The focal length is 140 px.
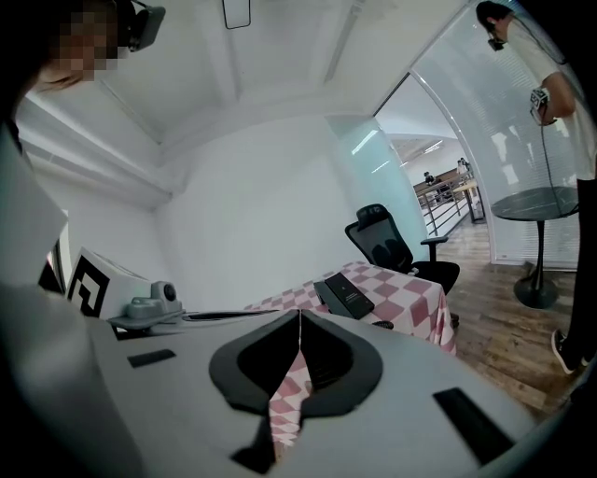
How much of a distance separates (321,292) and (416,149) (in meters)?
3.417

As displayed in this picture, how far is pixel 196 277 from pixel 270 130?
1.863 m

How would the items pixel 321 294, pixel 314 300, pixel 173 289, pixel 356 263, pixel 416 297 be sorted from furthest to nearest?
pixel 356 263 > pixel 314 300 > pixel 321 294 > pixel 416 297 > pixel 173 289

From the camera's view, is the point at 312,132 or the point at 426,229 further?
the point at 426,229

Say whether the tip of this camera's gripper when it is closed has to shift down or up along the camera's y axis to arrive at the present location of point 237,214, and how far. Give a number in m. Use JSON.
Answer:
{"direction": "up", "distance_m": 0.294}

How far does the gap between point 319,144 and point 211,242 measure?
5.389 ft

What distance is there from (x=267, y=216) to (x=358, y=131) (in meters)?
1.693

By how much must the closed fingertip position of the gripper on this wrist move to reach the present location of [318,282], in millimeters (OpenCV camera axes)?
(75, 112, 402)

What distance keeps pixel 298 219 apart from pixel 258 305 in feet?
3.006

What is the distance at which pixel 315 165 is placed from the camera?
1488 mm

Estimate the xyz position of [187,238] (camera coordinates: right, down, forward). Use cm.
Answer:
(-118.5, 0.4, 124.4)

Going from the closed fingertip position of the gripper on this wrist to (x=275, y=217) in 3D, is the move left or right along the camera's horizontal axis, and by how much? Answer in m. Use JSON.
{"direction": "left", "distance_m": 0.242}

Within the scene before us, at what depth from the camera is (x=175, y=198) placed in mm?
1237

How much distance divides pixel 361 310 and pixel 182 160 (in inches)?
84.90

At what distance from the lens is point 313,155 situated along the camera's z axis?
1.490m

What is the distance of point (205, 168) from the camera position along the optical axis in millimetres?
1305

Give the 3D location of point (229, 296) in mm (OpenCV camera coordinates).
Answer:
(-715, 592, 1288)

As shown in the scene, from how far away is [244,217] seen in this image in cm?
135.0

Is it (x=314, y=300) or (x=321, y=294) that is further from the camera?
(x=314, y=300)

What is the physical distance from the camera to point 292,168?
1449 mm

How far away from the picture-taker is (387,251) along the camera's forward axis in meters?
1.125

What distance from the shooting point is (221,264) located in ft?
4.239

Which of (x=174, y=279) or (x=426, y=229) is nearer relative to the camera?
(x=174, y=279)

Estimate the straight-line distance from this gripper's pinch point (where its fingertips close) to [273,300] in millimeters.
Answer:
760

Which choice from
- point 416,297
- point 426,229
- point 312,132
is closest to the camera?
point 416,297

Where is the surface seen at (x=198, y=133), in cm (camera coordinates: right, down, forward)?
(-130.0, -132.8, 131.5)

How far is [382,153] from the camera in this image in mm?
1611
